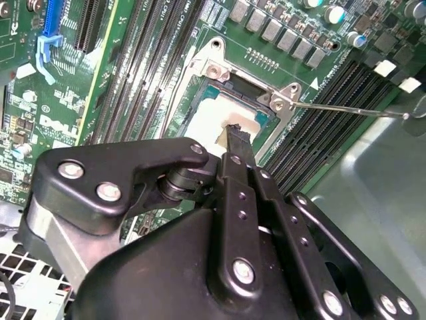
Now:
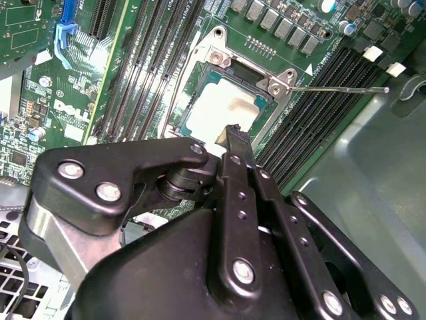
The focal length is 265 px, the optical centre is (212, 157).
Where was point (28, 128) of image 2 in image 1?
[12, 144]
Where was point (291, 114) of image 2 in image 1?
[295, 130]
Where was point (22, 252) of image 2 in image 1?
[10, 272]
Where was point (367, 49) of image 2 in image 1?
[378, 63]
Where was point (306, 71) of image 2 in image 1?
[311, 85]
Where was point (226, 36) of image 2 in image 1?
[225, 48]
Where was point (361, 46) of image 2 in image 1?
[373, 60]
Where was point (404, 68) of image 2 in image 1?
[419, 83]
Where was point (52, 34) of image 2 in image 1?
[34, 47]
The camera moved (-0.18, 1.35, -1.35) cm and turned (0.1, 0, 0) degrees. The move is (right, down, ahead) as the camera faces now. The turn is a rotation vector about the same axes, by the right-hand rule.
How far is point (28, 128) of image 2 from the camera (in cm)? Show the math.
Match in image 1: (12, 144)
Lens distortion: small
Corrected for the turn = (12, 144) rotated by (-0.1, 0, 0) degrees = (12, 144)
Shift in x = 12 − 28 = -16 px
Pixels from centre = 12 − 212 = -200 px
Depth = (focal length × move right − pixels from centre × move ahead) ÷ shift = (265 × (-0.18) − (-200) × (-1.35)) ÷ (-16) = (-47.7 − 270) ÷ (-16) = -317.7 ÷ (-16) = 19.9 cm
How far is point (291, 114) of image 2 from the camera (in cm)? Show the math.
Match in image 1: (295, 130)
Lens distortion: small
Corrected for the turn = (295, 130) rotated by (-0.1, 0, 0) degrees = (295, 130)
Shift in y = 130 − 114 = 16 px
Pixels from centre = 130 − 157 = -27 px
Depth = (focal length × move down − pixels from centre × move ahead) ÷ shift = (265 × 1.35 − (-27) × (-1.35)) ÷ 16 = (357.75 − 36.45) ÷ 16 = 321.3 ÷ 16 = 20.1 cm
